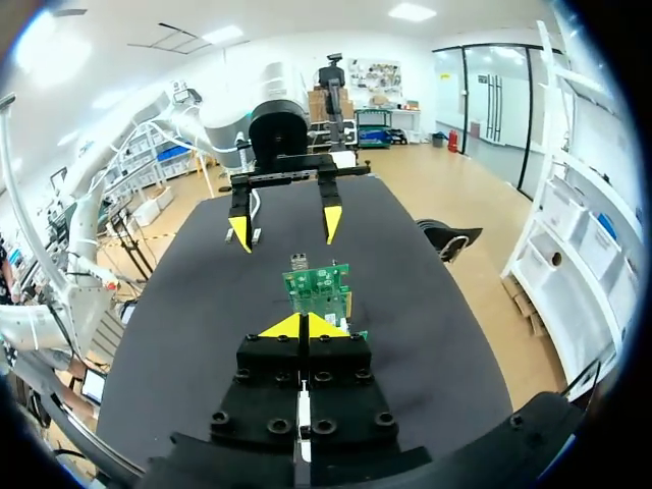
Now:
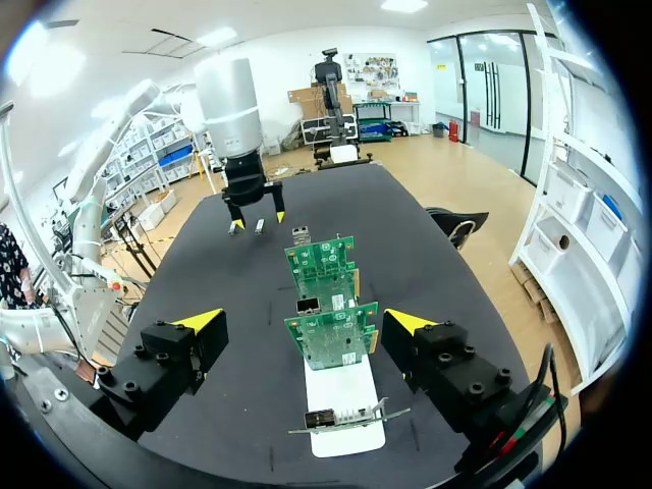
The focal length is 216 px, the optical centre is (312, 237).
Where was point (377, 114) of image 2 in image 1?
[377, 121]
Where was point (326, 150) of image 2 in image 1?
[325, 154]
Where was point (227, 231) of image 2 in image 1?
[224, 239]
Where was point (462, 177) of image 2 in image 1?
[458, 189]
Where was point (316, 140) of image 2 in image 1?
[315, 143]
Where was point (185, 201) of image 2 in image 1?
[181, 199]
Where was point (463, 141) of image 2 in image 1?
[461, 151]
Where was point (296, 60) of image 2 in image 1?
[300, 61]
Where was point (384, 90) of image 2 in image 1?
[386, 97]
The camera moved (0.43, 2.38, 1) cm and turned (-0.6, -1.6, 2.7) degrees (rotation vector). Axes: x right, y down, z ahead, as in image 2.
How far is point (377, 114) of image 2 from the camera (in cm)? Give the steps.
Same point in image 1: (377, 121)
Lens distortion: too large to triangulate
Depth by eye ≈ 324.8 cm
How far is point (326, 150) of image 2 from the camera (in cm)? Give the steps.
Same point in image 1: (325, 154)
Lens distortion: small
Without the rotation = (325, 154) rotated by (0.6, 1.6, -2.7) degrees = (327, 151)
Shift in x = 327 − 326 = 1 px, too small to triangulate
Depth by eye ≈ 253.6 cm
